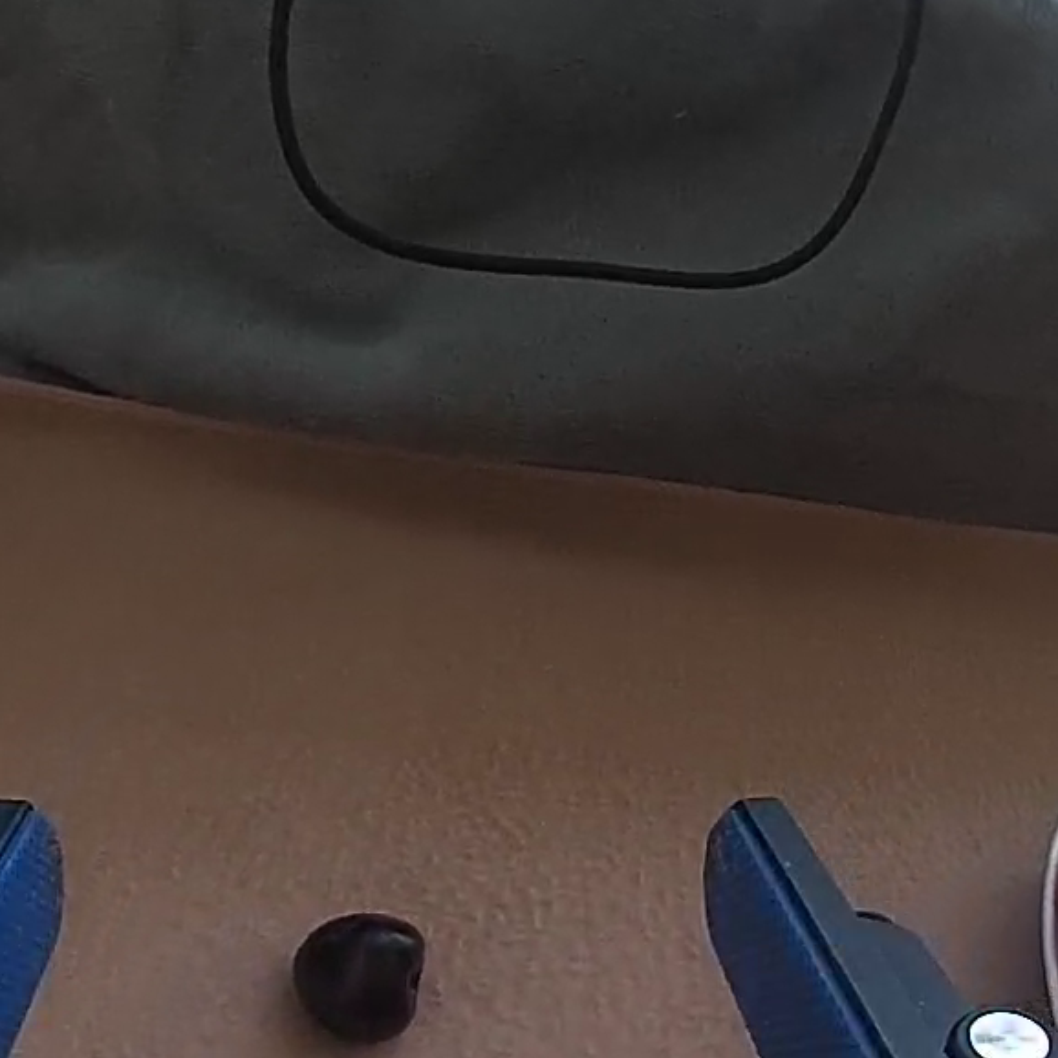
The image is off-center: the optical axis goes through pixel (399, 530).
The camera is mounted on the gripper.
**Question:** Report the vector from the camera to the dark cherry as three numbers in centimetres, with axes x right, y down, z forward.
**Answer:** -0.5, 8.1, 19.3

